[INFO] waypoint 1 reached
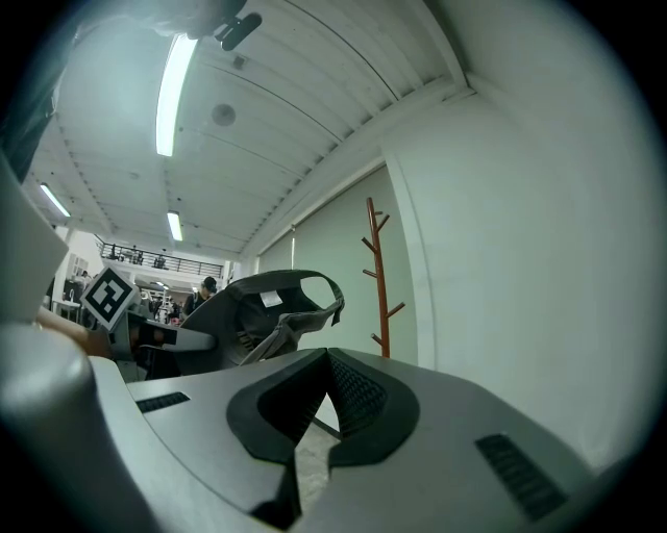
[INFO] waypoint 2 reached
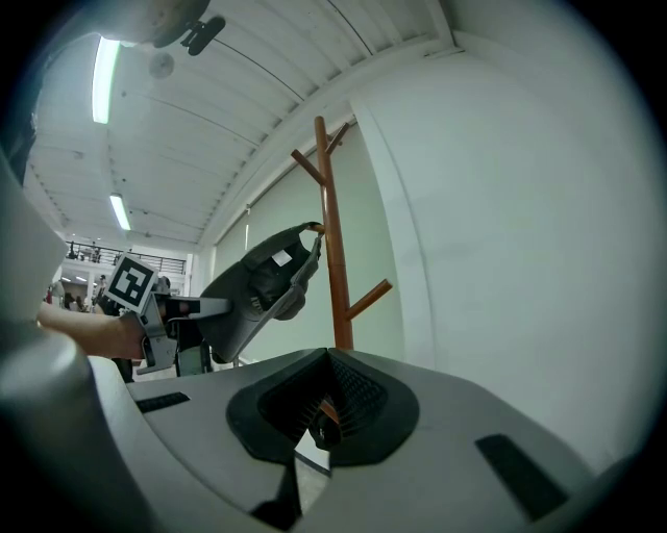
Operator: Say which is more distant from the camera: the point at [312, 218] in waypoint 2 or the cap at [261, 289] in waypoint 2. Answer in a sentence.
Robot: Comparing the cap at [261, 289] in waypoint 2 and the point at [312, 218] in waypoint 2, the more distant object is the point at [312, 218] in waypoint 2.
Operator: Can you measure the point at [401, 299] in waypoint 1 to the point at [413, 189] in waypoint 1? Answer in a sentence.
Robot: The point at [401, 299] in waypoint 1 and the point at [413, 189] in waypoint 1 are 30.5 inches apart.
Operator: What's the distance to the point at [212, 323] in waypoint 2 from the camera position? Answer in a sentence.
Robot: Looking through the camera, the point at [212, 323] in waypoint 2 is about 8.1 inches away.
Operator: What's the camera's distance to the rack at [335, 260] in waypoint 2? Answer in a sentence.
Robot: The image puts the rack at [335, 260] in waypoint 2 at a depth of 11.2 inches.
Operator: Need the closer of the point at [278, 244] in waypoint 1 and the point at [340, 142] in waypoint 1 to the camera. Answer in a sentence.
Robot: Between the point at [278, 244] in waypoint 1 and the point at [340, 142] in waypoint 1, the one more in the foreground is the point at [340, 142] in waypoint 1.
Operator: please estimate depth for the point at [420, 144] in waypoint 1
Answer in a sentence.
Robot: From the lens, the point at [420, 144] in waypoint 1 is about 35.8 inches away.
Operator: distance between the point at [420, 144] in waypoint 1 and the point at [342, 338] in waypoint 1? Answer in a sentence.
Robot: From the point at [420, 144] in waypoint 1 to the point at [342, 338] in waypoint 1 it is 70.5 inches.
